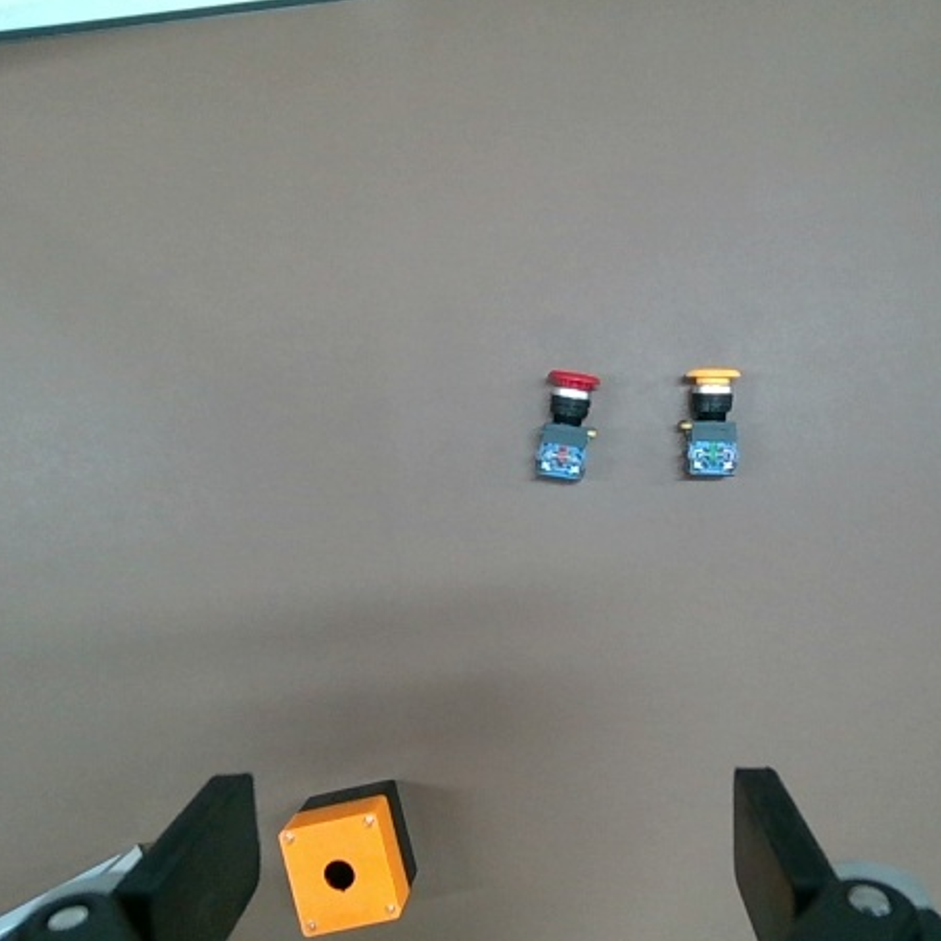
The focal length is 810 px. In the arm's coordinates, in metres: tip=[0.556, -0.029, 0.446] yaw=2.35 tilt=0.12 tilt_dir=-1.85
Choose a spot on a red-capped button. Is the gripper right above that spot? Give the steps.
Red-capped button: pixel (574, 381)
Where the gripper would land: (566, 564)
Gap right in the picture ≈ 0.008 m
Gap up in the picture ≈ 0.134 m
Picture right, in the arm's axes = (cos(yaw), sin(yaw)) = (cos(2.35), sin(2.35)) = (-0.703, 0.711)
Picture up, in the arm's axes = (-sin(yaw), cos(yaw)) = (-0.711, -0.703)
Move = gap right × picture right + gap up × picture up = 0.008 × (-0.703, 0.711) + 0.134 × (-0.711, -0.703) = (-0.101, -0.089) m
New position = tip + move = (0.556, -0.029) + (-0.101, -0.089) = (0.455, -0.118) m
Length of the move = √((-0.101)² + (-0.089)²) = 0.135 m
Lined up (within 0.02 m)? 0.135 ≥ 0.02, so no
